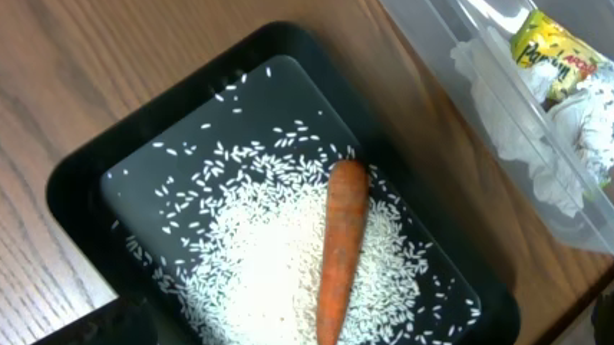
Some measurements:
Question: In the approach direction, what's the distance between the fingertips and the black tray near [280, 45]?
a: 25.6 cm b: 41.9 cm
Answer: a

Question: What's the forward offset of the carrot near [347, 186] from the fingertips along the tool axis?
a: 66.3 cm b: 36.3 cm c: 10.9 cm d: 19.9 cm
Answer: d

Question: Estimate how far the black tray sits to the left or right of the gripper tips.
a: 6.4 cm left b: 6.4 cm right
Answer: a

